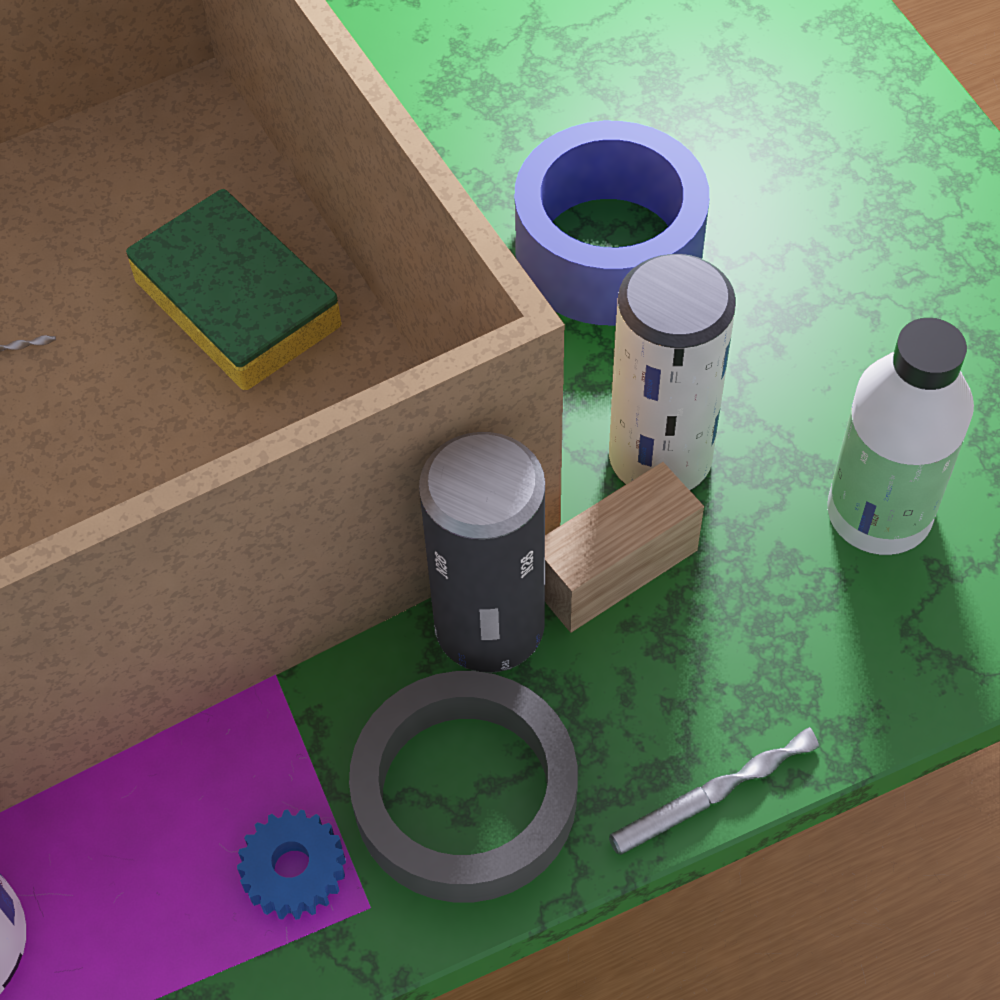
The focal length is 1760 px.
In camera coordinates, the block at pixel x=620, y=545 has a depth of 32.5 in.
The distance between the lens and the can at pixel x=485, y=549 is 28.9 in.
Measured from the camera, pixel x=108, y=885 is 30.9 in away.
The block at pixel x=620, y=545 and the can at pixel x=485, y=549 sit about 4.3 in from each other.
